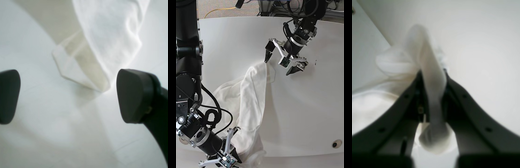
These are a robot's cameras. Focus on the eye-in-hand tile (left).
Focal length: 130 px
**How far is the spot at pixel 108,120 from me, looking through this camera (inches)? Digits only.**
6.3

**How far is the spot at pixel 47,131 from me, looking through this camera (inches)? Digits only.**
6.1

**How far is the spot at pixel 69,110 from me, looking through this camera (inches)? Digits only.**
6.4

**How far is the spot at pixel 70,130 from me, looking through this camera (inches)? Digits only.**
6.1

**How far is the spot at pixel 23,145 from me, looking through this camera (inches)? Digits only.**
5.9

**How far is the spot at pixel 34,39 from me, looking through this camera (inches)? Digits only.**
7.8

